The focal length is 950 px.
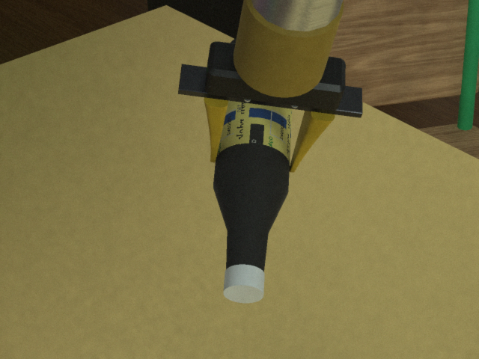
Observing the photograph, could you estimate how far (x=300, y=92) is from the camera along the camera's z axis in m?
0.642

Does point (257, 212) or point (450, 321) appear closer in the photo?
point (257, 212)

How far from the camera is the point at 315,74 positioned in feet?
2.081

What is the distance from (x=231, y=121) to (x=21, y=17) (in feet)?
9.497

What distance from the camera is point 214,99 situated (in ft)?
2.233

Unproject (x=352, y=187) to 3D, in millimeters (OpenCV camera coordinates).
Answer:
(130, 9, 1093)

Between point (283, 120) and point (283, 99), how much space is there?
0.331 ft

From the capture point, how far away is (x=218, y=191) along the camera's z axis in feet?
2.448

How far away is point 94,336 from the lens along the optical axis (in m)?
0.909

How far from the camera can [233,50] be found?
663mm

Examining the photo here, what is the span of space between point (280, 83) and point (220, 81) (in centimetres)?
4.9

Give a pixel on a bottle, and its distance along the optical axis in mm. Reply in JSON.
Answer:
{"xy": [251, 190], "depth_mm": 728}

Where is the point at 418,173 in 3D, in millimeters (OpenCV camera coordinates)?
(207, -7, 1108)

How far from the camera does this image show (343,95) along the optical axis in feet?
2.265

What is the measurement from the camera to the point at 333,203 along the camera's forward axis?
1.069m

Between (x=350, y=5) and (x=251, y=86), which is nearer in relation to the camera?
(x=251, y=86)

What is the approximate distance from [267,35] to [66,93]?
2.521 ft

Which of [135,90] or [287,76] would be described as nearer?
[287,76]
